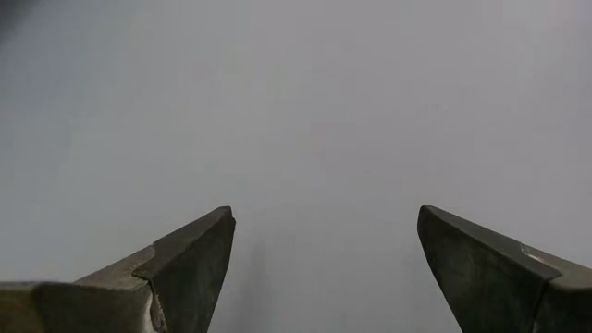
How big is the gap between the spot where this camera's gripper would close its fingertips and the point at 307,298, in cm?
4.8

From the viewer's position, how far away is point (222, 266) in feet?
0.310

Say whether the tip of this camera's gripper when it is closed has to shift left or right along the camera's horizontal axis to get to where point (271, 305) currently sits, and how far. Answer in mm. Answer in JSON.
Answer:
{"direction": "left", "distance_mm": 22}

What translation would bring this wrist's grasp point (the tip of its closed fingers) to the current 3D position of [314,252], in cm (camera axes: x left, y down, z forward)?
(0.2, 2.1, 3.6)

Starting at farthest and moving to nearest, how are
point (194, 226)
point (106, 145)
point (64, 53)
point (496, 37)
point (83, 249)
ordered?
point (496, 37) > point (64, 53) > point (106, 145) > point (83, 249) > point (194, 226)

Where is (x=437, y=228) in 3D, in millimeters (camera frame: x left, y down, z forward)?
(-43, 18, 93)

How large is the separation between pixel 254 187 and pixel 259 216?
1.6 cm

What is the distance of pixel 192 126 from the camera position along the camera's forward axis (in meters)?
0.172

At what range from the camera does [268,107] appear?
0.599 ft

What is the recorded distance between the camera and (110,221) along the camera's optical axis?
144mm

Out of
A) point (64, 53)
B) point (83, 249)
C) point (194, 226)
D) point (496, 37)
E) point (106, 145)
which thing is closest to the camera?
point (194, 226)

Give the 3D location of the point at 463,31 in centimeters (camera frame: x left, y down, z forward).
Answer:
(-12.9, -10.8, 23.2)

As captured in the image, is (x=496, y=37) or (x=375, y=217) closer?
(x=375, y=217)

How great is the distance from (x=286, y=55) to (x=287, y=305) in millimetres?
156

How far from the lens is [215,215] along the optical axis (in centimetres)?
9.6

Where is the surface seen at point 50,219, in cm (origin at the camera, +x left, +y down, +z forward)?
(11.9, 2.4, 14.2)

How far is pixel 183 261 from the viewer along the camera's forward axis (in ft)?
0.232

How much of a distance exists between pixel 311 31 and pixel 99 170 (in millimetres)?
163

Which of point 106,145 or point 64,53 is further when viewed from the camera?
point 64,53

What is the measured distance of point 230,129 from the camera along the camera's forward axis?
0.173 meters

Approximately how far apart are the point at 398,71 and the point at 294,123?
8.6 centimetres

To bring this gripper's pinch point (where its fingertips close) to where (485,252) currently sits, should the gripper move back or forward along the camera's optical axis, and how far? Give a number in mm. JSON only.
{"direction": "back", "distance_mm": 36}

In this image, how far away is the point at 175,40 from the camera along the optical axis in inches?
7.94

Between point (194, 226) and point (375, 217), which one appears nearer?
point (194, 226)

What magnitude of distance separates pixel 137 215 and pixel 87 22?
15.0 centimetres

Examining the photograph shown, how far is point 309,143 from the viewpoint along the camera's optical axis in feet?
0.570

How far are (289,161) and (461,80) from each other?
138mm
